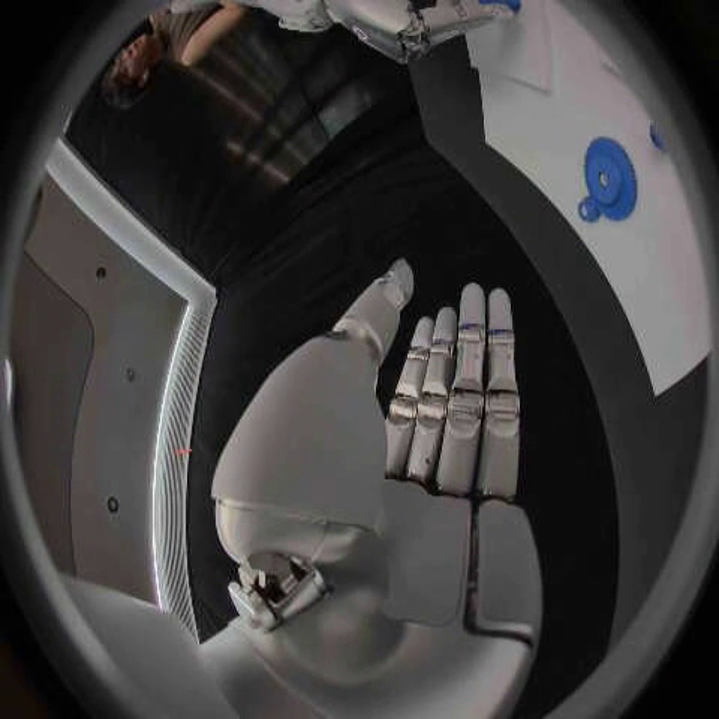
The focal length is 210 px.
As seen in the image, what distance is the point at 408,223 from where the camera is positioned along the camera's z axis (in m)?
0.791

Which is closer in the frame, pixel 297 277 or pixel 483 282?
pixel 483 282

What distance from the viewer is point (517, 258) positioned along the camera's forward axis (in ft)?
1.824

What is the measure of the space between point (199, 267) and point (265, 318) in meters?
1.039

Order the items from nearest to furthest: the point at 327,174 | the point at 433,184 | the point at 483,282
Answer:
the point at 483,282, the point at 433,184, the point at 327,174

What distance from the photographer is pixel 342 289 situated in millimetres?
852

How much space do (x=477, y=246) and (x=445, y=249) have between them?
120mm

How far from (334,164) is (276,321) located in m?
0.859

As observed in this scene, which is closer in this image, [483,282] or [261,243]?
[483,282]

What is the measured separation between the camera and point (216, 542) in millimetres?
852

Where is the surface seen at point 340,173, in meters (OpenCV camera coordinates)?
(-0.132, -0.922, 1.045)

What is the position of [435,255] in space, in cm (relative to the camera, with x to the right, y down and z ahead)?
(27.4, -31.8, 70.0)

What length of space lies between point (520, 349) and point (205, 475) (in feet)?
5.554

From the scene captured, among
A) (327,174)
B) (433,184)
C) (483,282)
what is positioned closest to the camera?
(483,282)

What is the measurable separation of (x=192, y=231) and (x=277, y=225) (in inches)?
27.99

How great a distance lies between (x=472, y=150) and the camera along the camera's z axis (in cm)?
27.7

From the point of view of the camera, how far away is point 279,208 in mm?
1195

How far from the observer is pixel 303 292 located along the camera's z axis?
962mm

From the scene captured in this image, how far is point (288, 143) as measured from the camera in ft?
2.905

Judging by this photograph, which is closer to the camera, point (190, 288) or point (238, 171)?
point (238, 171)

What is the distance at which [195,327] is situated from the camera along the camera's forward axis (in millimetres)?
1327

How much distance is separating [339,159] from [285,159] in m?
0.332

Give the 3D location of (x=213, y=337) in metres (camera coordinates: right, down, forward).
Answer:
(-1.168, -0.145, 1.347)
